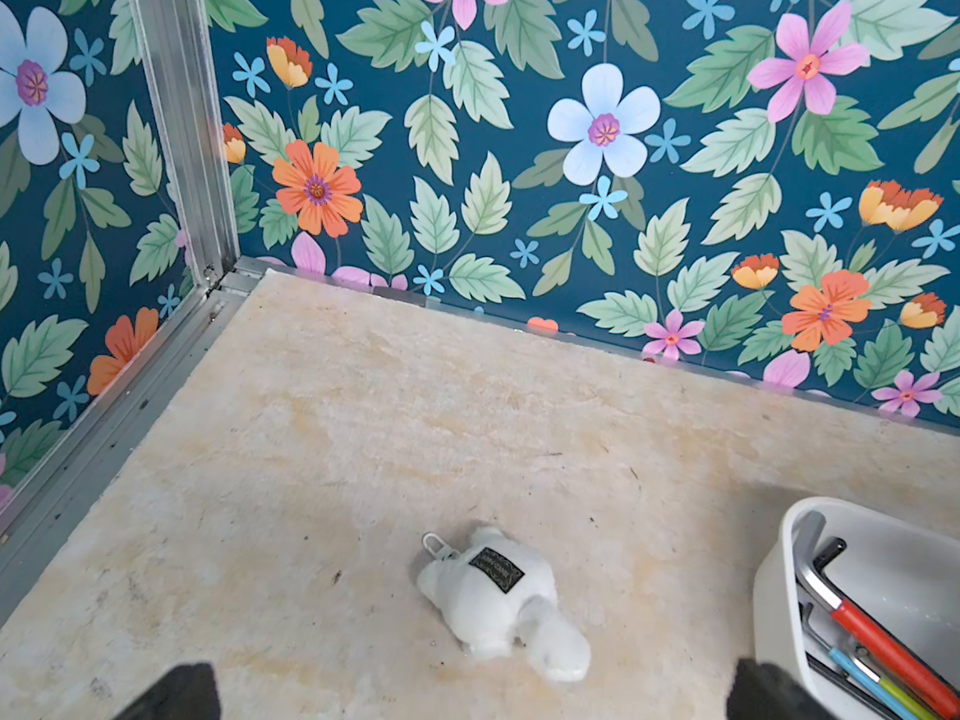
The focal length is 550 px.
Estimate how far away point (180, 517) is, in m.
0.355
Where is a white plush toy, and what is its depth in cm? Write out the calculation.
Position in the image: (495, 599)
Endpoints: (459, 641), (551, 569)
Span in pixels = √((551 − 459)² + (641 − 569)²) = 117 px
Real span ≈ 6.4 cm
Distance = focal length × real span ÷ span in pixels = 550 × 6.4 ÷ 117 = 30.1 cm
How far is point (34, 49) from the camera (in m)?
0.347
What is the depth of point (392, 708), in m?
0.298
